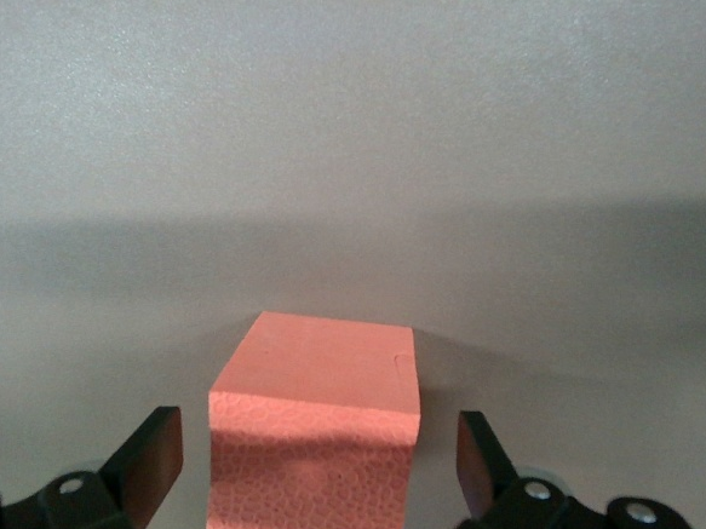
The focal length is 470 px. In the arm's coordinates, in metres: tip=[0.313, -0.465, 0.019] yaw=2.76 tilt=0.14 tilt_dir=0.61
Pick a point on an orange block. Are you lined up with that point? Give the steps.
Orange block: pixel (317, 409)
Where the gripper would land: (320, 434)
Offset right in the image ~ 0.004 m
Offset up in the image ~ 0.027 m
Image right, in the arm's axes = (cos(yaw), sin(yaw)) = (cos(2.76), sin(2.76)) = (-0.928, 0.372)
Image up, in the arm's axes = (-sin(yaw), cos(yaw)) = (-0.372, -0.928)
Move = offset right * image right + offset up * image up = 0.004 * (-0.928, 0.372) + 0.027 * (-0.372, -0.928) = (-0.014, -0.024) m
Target = tip + move = (0.313, -0.465) + (-0.014, -0.024) = (0.299, -0.489) m
Length of the move = sqrt((-0.014)**2 + (-0.024)**2) = 0.028 m
Lined up (within 0.02 m)? 0.028 >= 0.02, so no
